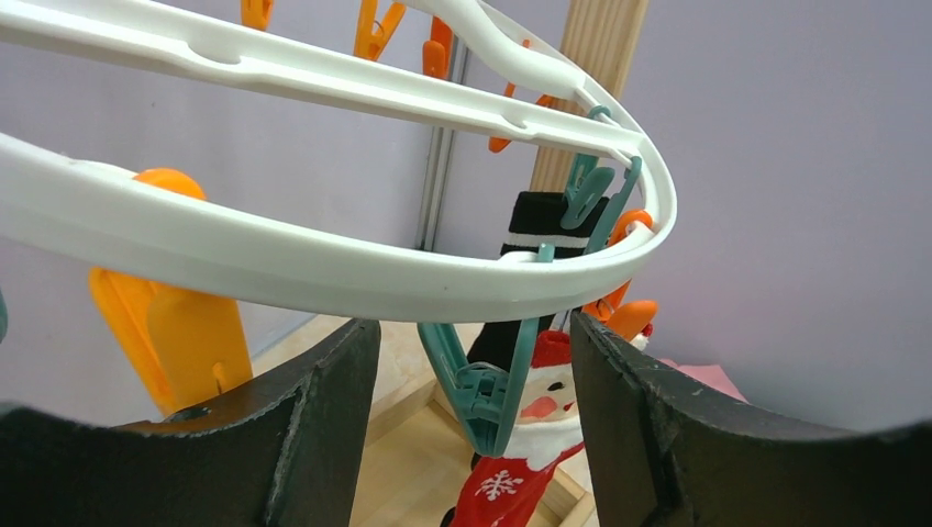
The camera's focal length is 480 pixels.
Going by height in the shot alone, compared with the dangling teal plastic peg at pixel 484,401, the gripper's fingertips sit higher.
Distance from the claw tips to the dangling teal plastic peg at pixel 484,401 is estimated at 0.023 m.
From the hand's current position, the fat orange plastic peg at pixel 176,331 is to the left.
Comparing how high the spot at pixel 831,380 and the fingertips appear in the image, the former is lower.
